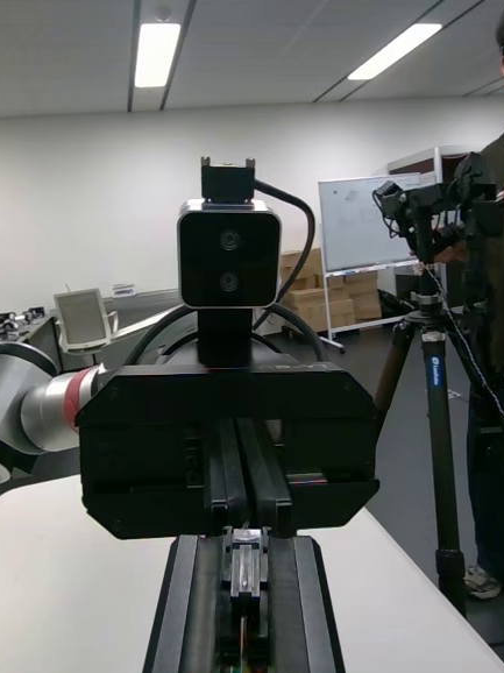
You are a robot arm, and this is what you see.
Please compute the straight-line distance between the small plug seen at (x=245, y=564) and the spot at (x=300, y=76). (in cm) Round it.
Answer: 507 cm
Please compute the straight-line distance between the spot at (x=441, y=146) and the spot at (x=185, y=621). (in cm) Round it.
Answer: 655 cm
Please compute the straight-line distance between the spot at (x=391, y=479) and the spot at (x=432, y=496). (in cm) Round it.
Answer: 24 cm
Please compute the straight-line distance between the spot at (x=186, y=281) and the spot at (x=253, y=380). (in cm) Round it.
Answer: 5 cm
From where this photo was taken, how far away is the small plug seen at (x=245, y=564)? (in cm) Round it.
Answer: 9 cm
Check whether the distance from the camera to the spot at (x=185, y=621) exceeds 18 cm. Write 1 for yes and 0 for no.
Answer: 0
